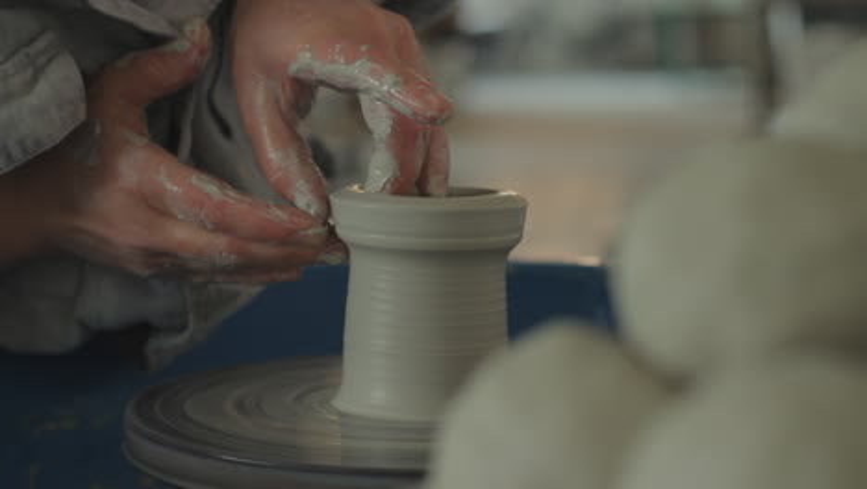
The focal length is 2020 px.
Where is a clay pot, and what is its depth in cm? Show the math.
Location: (421, 295)
Opposite edges: (384, 417), (454, 189)
Apparent size = √((454 - 384)² + (417 - 189)²) = 239 px
Actual size ≈ 13.0 cm
Distance = focal length × actual size / apparent size = 2020 × 13.0 / 239 = 109.9 cm
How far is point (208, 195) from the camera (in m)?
1.18
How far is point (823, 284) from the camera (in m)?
0.71
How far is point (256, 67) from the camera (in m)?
1.26
